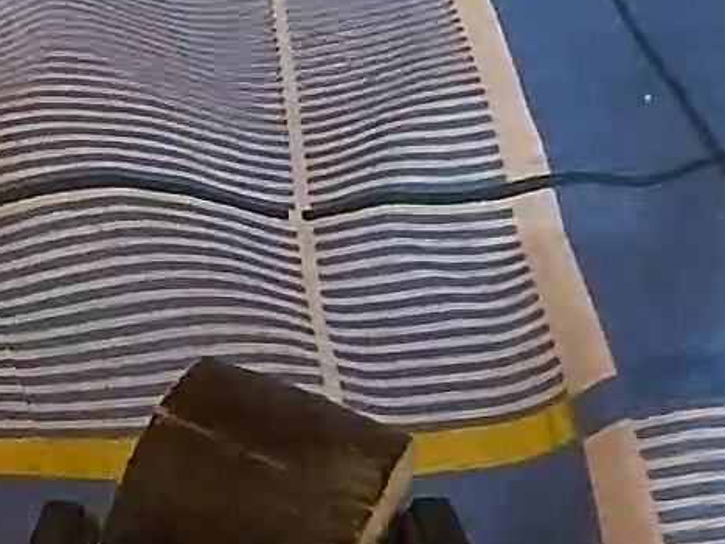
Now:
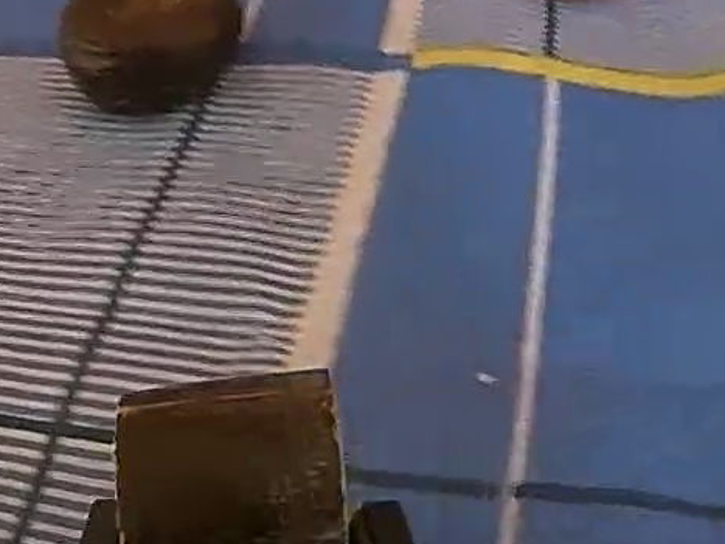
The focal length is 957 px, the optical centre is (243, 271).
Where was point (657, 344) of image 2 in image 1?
out of view
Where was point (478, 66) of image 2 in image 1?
out of view
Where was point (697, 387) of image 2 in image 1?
out of view
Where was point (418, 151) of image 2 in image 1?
out of view
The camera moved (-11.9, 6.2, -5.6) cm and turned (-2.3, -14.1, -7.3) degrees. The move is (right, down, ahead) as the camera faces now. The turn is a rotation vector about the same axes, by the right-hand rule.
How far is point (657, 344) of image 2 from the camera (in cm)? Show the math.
In image 1: out of view, so can't triangulate
Depth ≈ 15.8 cm
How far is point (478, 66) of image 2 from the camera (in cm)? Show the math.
In image 1: out of view, so can't triangulate
Depth ≈ 21.7 cm
